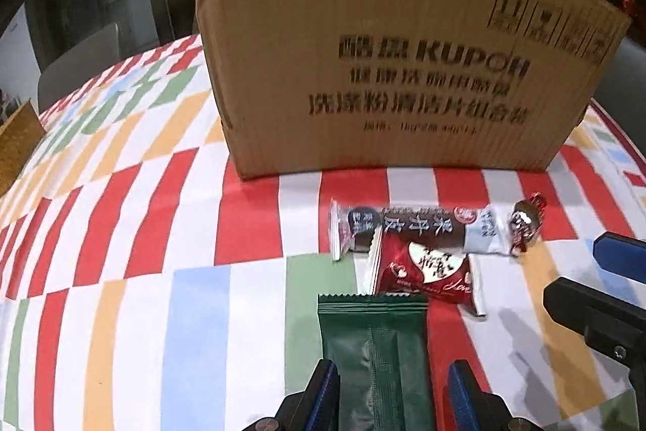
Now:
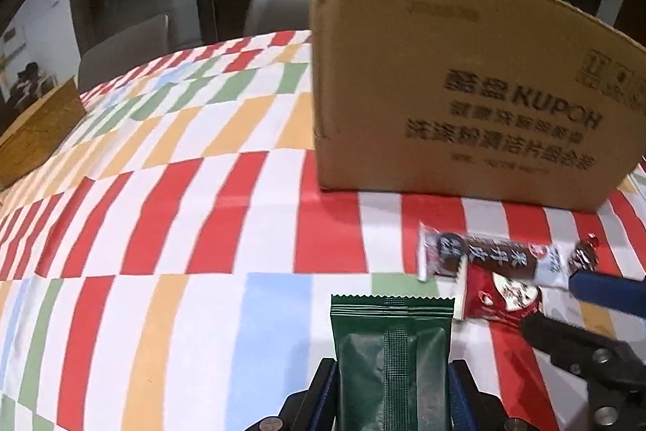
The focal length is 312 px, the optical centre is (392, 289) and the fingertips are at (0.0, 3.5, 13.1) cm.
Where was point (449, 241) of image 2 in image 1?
[361, 215]
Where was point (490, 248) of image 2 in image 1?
[408, 218]
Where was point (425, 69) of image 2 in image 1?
[316, 42]
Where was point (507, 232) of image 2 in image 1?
[436, 199]
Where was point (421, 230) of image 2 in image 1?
[333, 207]
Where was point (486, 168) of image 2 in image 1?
[405, 134]
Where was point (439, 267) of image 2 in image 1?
[354, 243]
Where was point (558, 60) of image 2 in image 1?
[462, 6]
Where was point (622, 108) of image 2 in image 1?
[553, 52]
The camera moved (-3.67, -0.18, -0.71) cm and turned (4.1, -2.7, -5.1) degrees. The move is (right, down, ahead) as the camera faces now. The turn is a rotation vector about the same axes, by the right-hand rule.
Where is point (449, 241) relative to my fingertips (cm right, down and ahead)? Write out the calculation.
Same point in image 1: (361, 215)
Lens distortion: small
Corrected for the turn = (361, 215) rotated by (-4.1, 2.7, 5.1) degrees = (382, 237)
Parallax in x = 382 - 449 = -67 px
Pixels from centre = 382 - 392 = -10 px
Depth = (focal length * move right - pixels from centre * move ahead) / parallax = (312 * (-3.67) - (-10) * (-0.71)) / (-67) = (-1145.04 - 7.1) / (-67) = -1152.14 / (-67) = 17.2 cm
Right of the camera = (x - centre x) * depth / focal length = (449 - 392) * 17.2 / 312 = 3.1 cm
Down from the camera = (y - centre y) * depth / focal length = (241 - 289) * 17.2 / 312 = -2.6 cm
Offset = (right, down, depth) - fingertips = (3.1, -2.6, 17.2) - (0.0, 3.5, 13.1) = (3.1, -6.1, 4.1) cm
If I closed now, would that point be between the fingertips? no
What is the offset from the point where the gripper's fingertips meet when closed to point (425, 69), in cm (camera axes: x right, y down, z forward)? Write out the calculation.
Same point in image 1: (316, 42)
Lens distortion: too large to triangulate
Depth by eye ≈ 12.4 cm
Right of the camera ≈ 1.6 cm
Down from the camera ≈ -10.7 cm
Offset = (right, down, depth) - fingertips = (1.6, -10.7, 12.4) - (0.0, 3.5, 13.1) = (1.6, -14.2, -0.7) cm
If I closed now, would that point be between the fingertips? no
